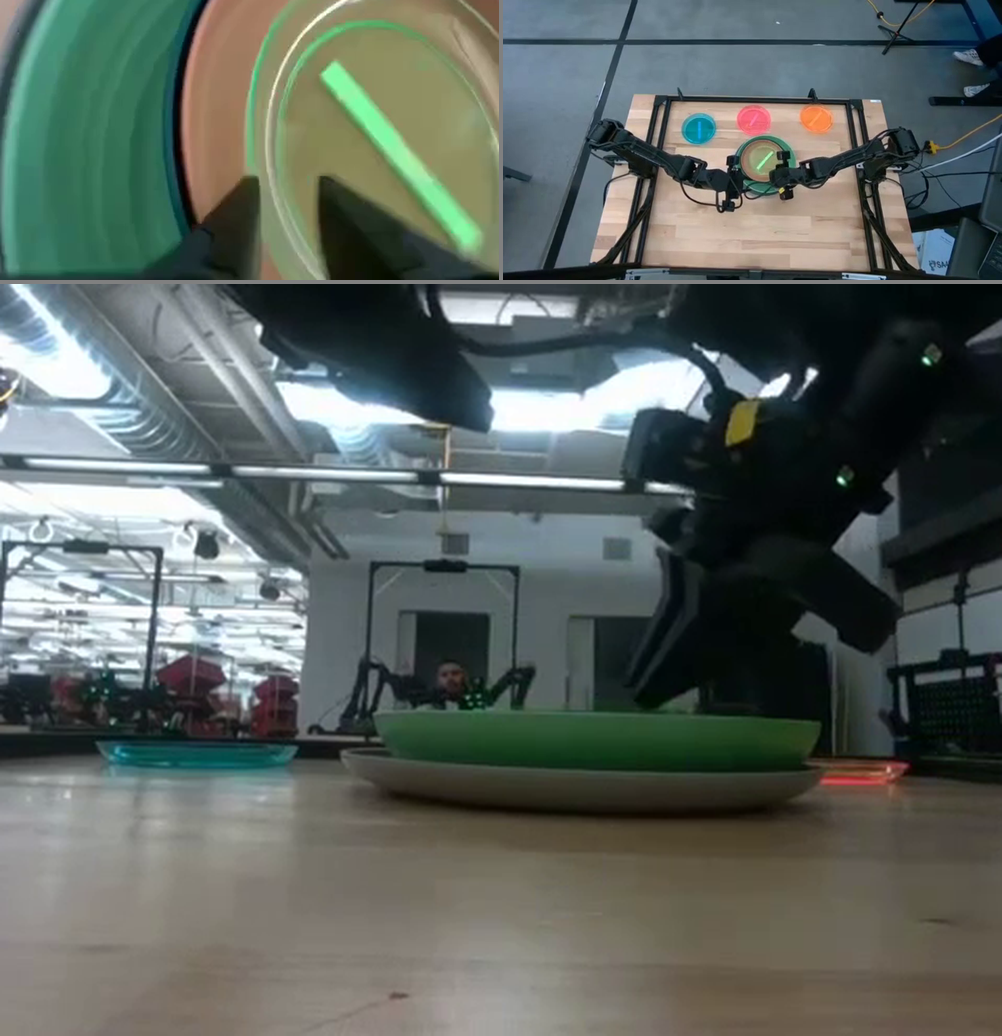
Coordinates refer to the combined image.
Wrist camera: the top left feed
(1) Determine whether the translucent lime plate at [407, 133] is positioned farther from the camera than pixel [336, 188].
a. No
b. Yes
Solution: b
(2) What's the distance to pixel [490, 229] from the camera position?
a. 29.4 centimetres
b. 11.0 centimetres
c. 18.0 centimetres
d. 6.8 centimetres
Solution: c
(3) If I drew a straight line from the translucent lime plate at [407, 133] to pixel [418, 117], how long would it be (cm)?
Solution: 1.0 centimetres
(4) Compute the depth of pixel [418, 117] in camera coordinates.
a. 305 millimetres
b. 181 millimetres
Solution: b
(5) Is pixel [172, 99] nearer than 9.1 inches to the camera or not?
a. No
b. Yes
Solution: b
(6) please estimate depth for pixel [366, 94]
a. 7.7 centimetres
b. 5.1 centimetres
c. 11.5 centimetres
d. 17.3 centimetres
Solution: d
